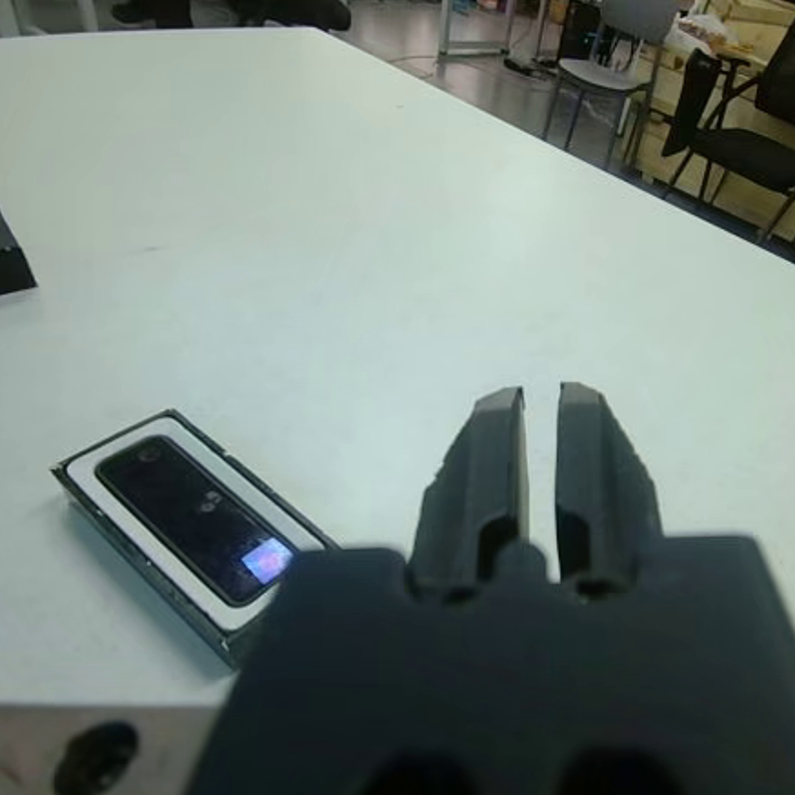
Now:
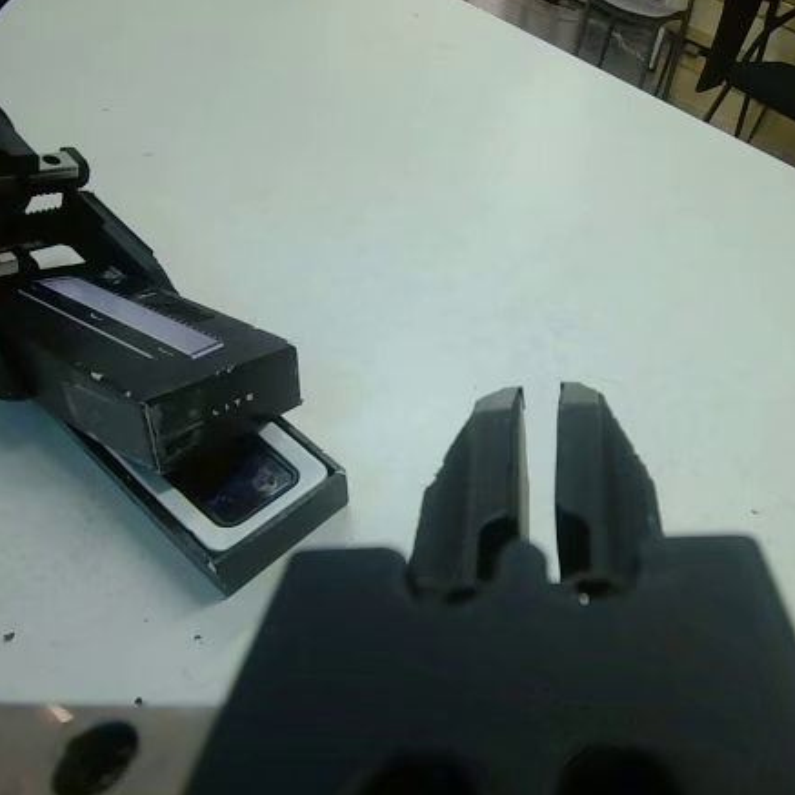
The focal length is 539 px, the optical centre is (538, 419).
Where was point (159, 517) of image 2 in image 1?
[172, 595]
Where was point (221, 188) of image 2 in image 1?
[221, 278]
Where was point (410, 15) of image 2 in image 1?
[393, 104]
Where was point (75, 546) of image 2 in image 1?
[94, 627]
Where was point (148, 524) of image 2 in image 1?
[160, 604]
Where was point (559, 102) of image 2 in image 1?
[532, 185]
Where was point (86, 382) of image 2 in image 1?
moved
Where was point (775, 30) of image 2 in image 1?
[733, 99]
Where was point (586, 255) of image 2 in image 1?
[559, 330]
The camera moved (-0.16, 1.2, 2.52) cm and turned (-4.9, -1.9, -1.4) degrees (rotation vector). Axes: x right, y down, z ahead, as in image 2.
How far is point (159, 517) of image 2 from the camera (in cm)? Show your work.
Same point in image 1: (172, 595)
Lens distortion: small
Without the rotation = (172, 595) rotated by (4.9, 1.9, 1.4) degrees = (202, 534)
Parallax in x = 202 - 159 = 43 px
Pixels from centre = 202 - 538 = -336 px
Depth = (focal length * move right - pixels from centre * move ahead) / parallax = (539 * (-0.16) - (-336) * 2.52) / 43 = (-86.24 - (-846.72)) / 43 = 760.48 / 43 = 17.7 cm
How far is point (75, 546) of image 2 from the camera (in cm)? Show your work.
Same point in image 1: (94, 627)
Lens distortion: small
Without the rotation = (94, 627) rotated by (4.9, 1.9, 1.4) degrees = (131, 561)
Parallax in x = 131 - 75 = 56 px
Pixels from centre = 131 - 538 = -407 px
Depth = (focal length * move right - pixels from centre * move ahead) / parallax = (539 * (-0.16) - (-407) * 2.52) / 56 = (-86.24 - (-1025.64)) / 56 = 939.4 / 56 = 16.8 cm
